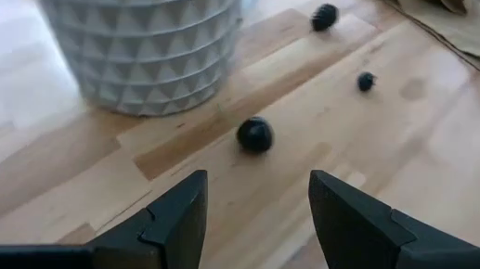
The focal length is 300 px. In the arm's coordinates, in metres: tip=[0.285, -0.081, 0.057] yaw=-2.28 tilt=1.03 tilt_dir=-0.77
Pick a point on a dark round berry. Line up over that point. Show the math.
Dark round berry: pixel (254, 132)
Where the gripper would land: (242, 251)
Error right in the picture ≈ 0.006 m
Error up in the picture ≈ 0.070 m
Picture right, in the arm's axes = (cos(yaw), sin(yaw)) = (cos(-2.28), sin(-2.28)) = (-0.651, -0.759)
Picture up, in the arm's axes = (-sin(yaw), cos(yaw)) = (0.759, -0.651)
Move = error right × picture right + error up × picture up = 0.006 × (-0.651, -0.759) + 0.070 × (0.759, -0.651) = (0.049, -0.050) m
Target = tip + move = (0.285, -0.081) + (0.049, -0.050) = (0.334, -0.131) m
Distance to move = √(0.049² + (-0.050)²) = 0.070 m
Lined up before moving (within 0.02 m)? 0.070 ≥ 0.02, so no
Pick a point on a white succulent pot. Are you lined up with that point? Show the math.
White succulent pot: pixel (143, 18)
Where the gripper would land: (242, 251)
Error right in the picture ≈ -0.059 m
Error up in the picture ≈ 0.089 m
Picture right, in the arm's axes = (cos(yaw), sin(yaw)) = (cos(-2.28), sin(-2.28)) = (-0.651, -0.759)
Picture up, in the arm's axes = (-sin(yaw), cos(yaw)) = (0.759, -0.651)
Move = error right × picture right + error up × picture up = -0.059 × (-0.651, -0.759) + 0.089 × (0.759, -0.651) = (0.106, -0.013) m
Target = tip + move = (0.285, -0.081) + (0.106, -0.013) = (0.391, -0.094) m
Distance to move = √(0.106² + (-0.013)²) = 0.107 m
Lined up (within 0.02 m)? 0.107 ≥ 0.02, so no
